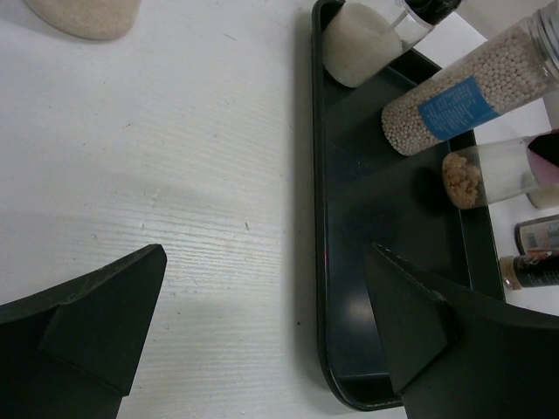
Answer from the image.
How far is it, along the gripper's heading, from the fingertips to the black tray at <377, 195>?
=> 12.5 cm.
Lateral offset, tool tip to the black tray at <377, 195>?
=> 9.9 cm to the right.
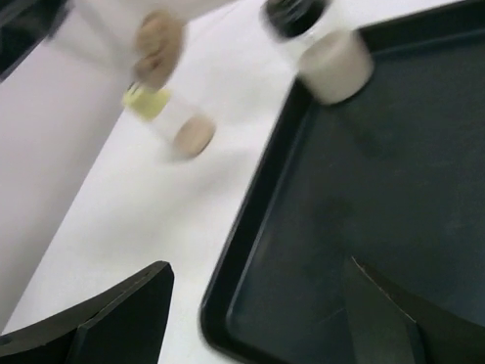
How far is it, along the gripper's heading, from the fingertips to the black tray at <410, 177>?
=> 14.0 cm.
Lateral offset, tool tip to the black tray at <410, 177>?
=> 11.8 cm to the right.
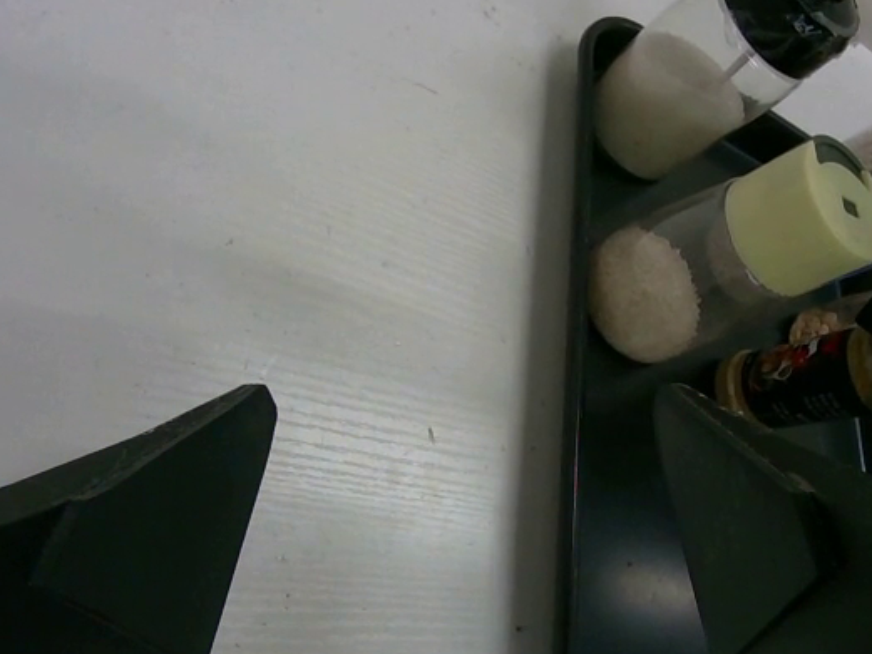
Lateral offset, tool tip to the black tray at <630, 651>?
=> 6.1 cm to the right.
